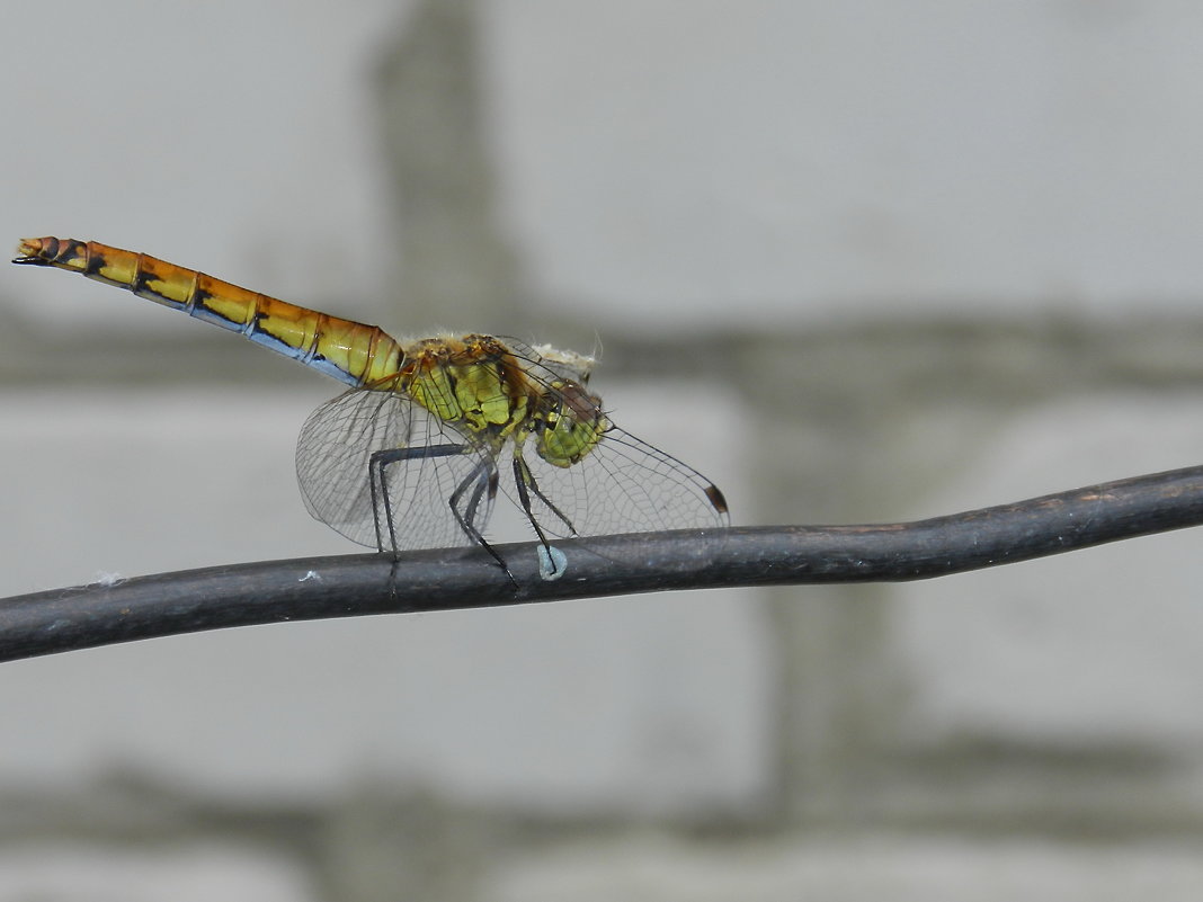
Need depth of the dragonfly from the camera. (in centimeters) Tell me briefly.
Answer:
10.2 centimetres, roughly.
